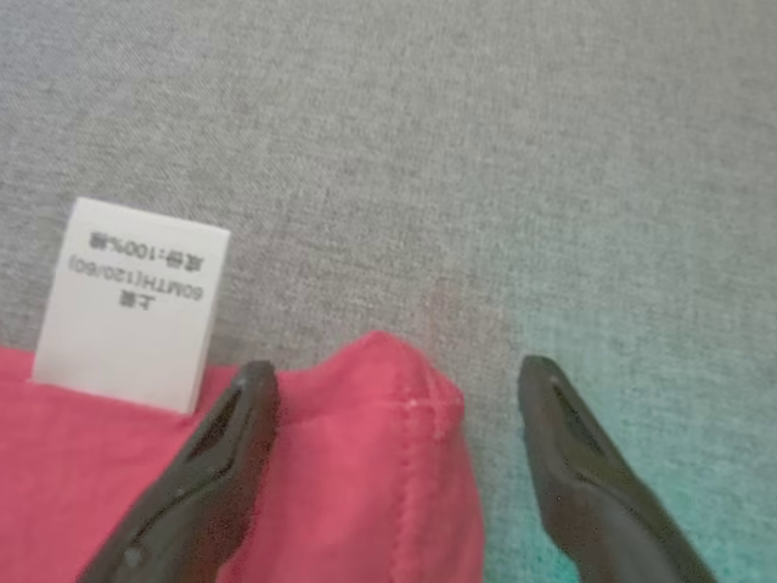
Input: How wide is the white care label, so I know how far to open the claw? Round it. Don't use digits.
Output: Three centimetres.
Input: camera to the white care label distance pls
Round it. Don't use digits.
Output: Ten centimetres.
